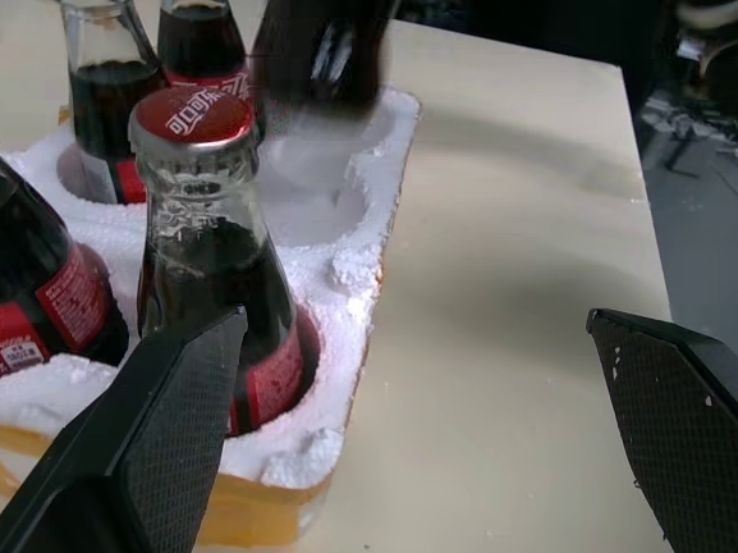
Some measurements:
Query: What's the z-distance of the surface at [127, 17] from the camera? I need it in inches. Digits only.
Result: 7.9
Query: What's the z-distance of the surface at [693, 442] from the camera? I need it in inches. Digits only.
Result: 2.7
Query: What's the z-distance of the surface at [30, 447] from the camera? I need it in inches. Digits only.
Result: 6.0
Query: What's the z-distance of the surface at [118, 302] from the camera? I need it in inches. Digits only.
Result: 7.6
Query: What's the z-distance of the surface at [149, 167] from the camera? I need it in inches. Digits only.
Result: 4.5
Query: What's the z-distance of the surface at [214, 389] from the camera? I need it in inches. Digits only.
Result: 3.3
